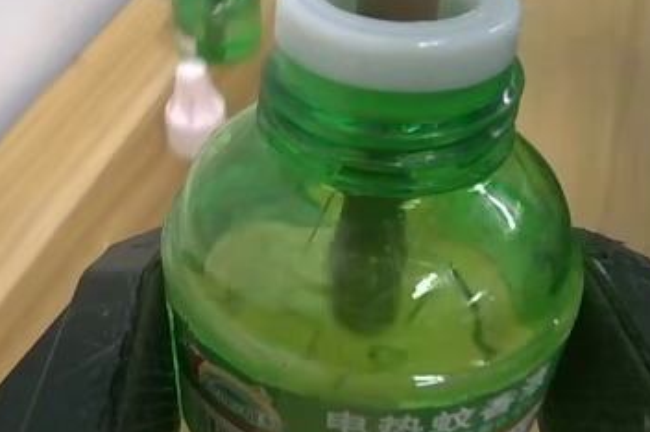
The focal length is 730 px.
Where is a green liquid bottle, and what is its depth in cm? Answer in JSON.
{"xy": [368, 331], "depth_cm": 6.6}
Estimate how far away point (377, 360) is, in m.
0.065
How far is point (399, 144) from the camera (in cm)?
6.3
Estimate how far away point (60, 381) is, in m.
0.063
